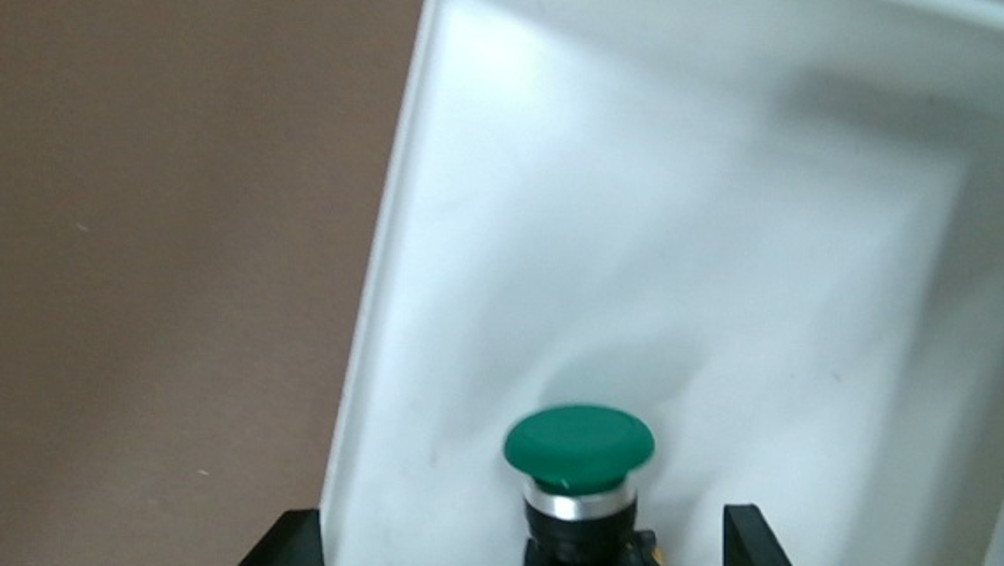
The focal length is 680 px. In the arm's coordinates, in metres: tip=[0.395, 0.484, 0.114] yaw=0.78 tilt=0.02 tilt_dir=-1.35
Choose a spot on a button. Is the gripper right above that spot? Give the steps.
Button: at (582, 455)
Going straight down, the gripper lands at: (526, 497)
Offset right in the image ~ 0.015 m
Offset up in the image ~ 0.011 m
Image right, in the arm's axes = (cos(yaw), sin(yaw)) = (cos(0.78), sin(0.78)) = (0.711, 0.703)
Image up, in the arm's axes = (-sin(yaw), cos(yaw)) = (-0.703, 0.711)
Move = offset right * image right + offset up * image up = 0.015 * (0.711, 0.703) + 0.011 * (-0.703, 0.711) = (0.003, 0.018) m
Goal = tip + move = (0.395, 0.484) + (0.003, 0.018) = (0.398, 0.502) m
Distance to move = sqrt(0.003**2 + 0.018**2) = 0.018 m
Lined up (within 0.02 m)? 0.018 < 0.02, so yes
